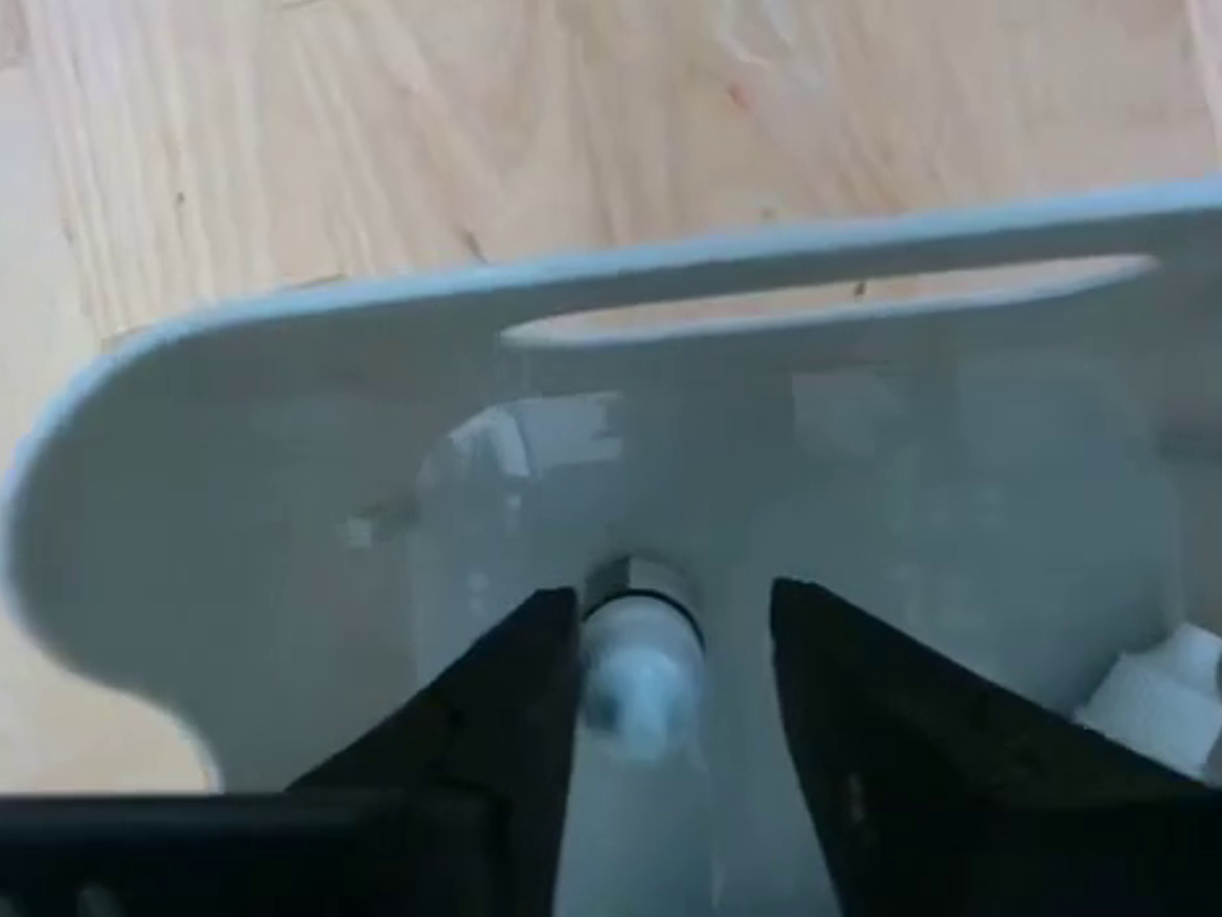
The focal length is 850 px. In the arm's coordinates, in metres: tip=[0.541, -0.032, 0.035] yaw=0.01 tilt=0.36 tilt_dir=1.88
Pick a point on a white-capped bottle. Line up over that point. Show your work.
White-capped bottle: at (639, 681)
Going straight down, the gripper lands at: (669, 593)
Offset right in the image ≈ -0.003 m
Offset up in the image ≈ -0.008 m
Image right, in the arm's axes = (cos(yaw), sin(yaw)) = (cos(0.01), sin(0.01)) = (1.000, 0.010)
Image up, in the arm's axes = (-sin(yaw), cos(yaw)) = (-0.010, 1.000)
Move = offset right × image right + offset up × image up = -0.003 × (1.000, 0.010) + (-0.008) × (-0.010, 1.000) = (-0.003, -0.008) m
New position = tip + move = (0.541, -0.032) + (-0.003, -0.008) = (0.538, -0.040) m
Length of the move = √((-0.003)² + (-0.008)²) = 0.009 m
Already lined up (within 0.02 m)? 0.009 < 0.02, so yes
